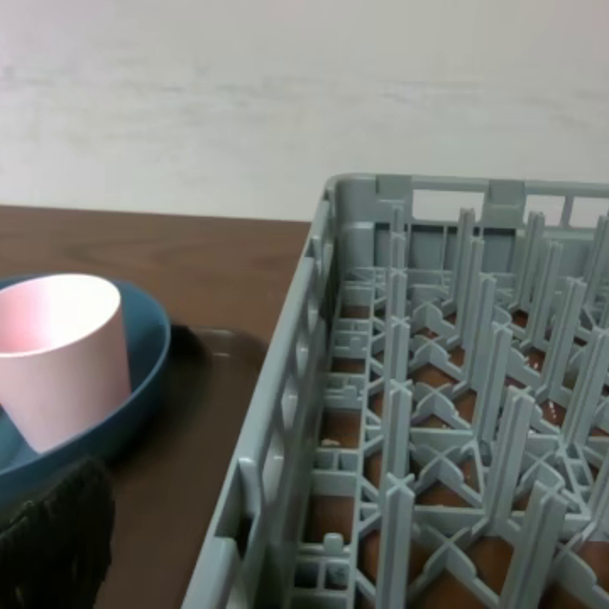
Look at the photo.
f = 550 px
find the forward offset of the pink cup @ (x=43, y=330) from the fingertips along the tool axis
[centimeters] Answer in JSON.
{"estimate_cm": 20.2}
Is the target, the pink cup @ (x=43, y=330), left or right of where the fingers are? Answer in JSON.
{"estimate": "left"}
